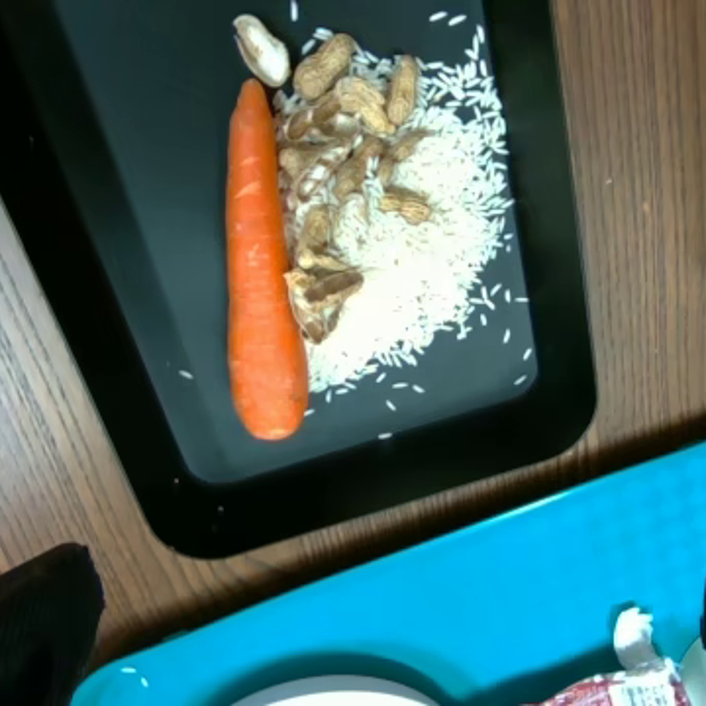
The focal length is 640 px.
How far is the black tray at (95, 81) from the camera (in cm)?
23.2
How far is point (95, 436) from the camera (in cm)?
27.1
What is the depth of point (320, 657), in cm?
33.4
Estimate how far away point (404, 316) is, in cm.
27.1
